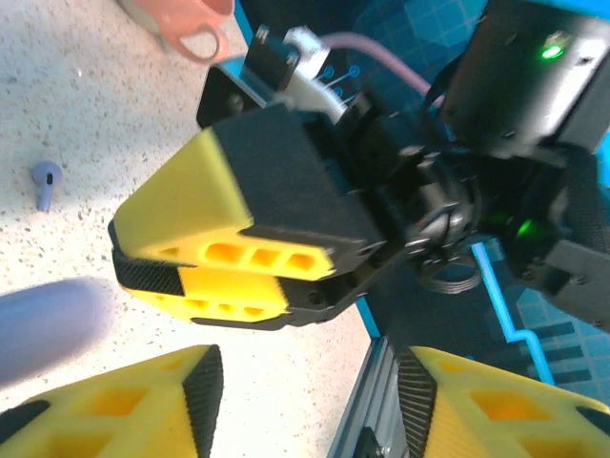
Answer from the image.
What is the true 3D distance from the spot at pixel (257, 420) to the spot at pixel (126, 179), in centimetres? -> It's about 23.6 centimetres.
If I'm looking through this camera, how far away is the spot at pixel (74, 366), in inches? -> About 8.5 inches.
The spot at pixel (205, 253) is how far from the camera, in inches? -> The camera is 4.1 inches from the spot at pixel (205, 253).
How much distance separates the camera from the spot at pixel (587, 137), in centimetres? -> I'd say 16.8 centimetres.
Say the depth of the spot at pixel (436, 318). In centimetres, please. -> Depth: 65.3 centimetres.
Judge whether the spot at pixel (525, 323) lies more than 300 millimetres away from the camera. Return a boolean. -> true
